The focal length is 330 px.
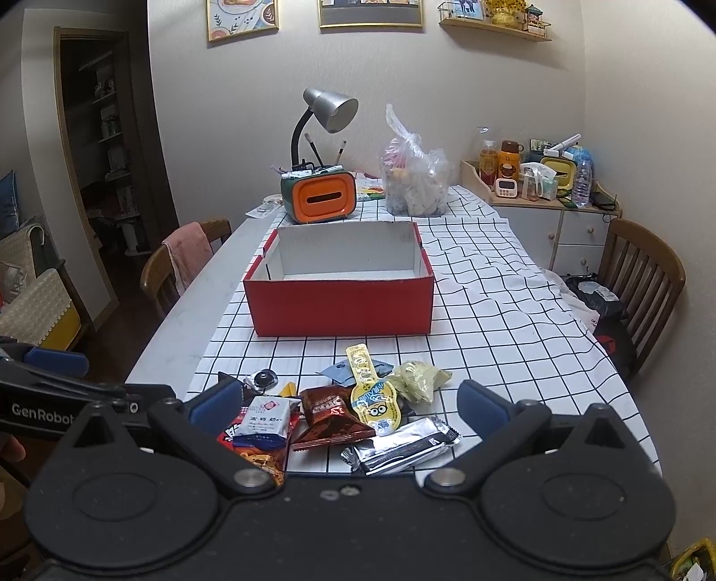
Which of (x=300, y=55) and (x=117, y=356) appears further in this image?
(x=117, y=356)

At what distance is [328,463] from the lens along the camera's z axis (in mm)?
340

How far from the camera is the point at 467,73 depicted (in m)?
0.997

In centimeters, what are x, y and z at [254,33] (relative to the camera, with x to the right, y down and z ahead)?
(-37.1, -103.0, 92.2)

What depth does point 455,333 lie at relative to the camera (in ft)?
1.665

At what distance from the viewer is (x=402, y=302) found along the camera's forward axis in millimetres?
474

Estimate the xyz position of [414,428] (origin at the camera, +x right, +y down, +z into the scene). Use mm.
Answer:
(70, 139, 347)

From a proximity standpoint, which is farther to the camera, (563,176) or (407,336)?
(563,176)

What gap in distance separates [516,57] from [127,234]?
352.8 cm

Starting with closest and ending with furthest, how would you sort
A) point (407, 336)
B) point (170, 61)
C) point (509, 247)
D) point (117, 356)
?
point (407, 336) → point (509, 247) → point (170, 61) → point (117, 356)

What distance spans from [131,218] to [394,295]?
3301 millimetres

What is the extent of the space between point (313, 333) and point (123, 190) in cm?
327.4

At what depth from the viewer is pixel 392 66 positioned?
100.7cm

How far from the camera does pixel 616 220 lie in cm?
91.0

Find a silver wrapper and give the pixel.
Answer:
[403,447]

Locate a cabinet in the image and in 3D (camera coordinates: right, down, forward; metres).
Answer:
[551,224], at (0.696, -0.276, 0.991)

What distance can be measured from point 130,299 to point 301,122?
197.8 cm

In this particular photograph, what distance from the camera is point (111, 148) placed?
2.420 metres

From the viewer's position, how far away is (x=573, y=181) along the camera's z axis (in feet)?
3.389
